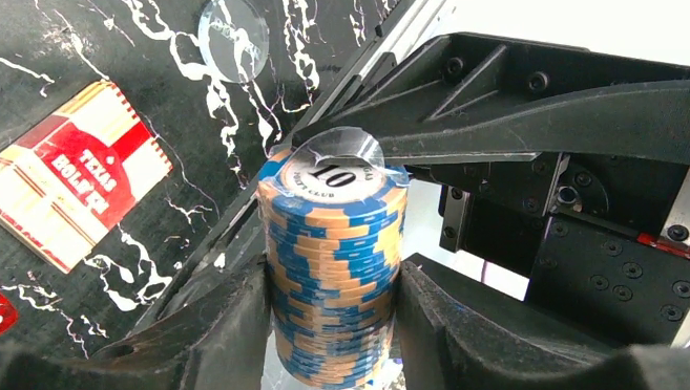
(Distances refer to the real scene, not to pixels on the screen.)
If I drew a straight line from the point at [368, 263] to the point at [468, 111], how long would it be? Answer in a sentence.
Between the point at [368, 263] and the point at [468, 111], the distance is 2.4 inches.
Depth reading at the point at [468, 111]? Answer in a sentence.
The distance between the camera and the point at [468, 111] comes out to 5.6 inches.
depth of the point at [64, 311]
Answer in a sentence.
Seen from the camera, the point at [64, 311] lies at a depth of 10.8 inches.
